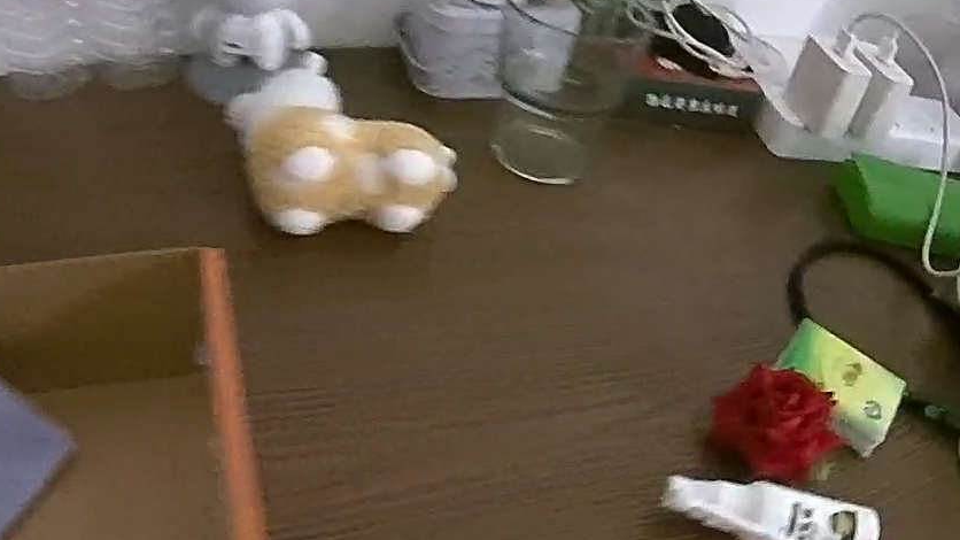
Where along the depth axis is the red fabric rose, counting from the camera in centimeters? Answer in a sentence.
The red fabric rose lies at roughly 38 centimetres from the camera.
Tell me how far it is between the cardboard box located at 125,347 and the red fabric rose located at 769,419. Measure in centimeters. Answer in a sentence.
Measured point to point, the cardboard box located at 125,347 and the red fabric rose located at 769,419 are 29 centimetres apart.
How wide must the gripper open to fit around the red fabric rose in centimeters? Answer in a sentence.
The breadth of the red fabric rose is about 5 centimetres.
Compute the depth of the cardboard box located at 125,347 in camera coordinates. Measure in centimeters. Answer in a sentence.
The cardboard box located at 125,347 lies at roughly 34 centimetres from the camera.
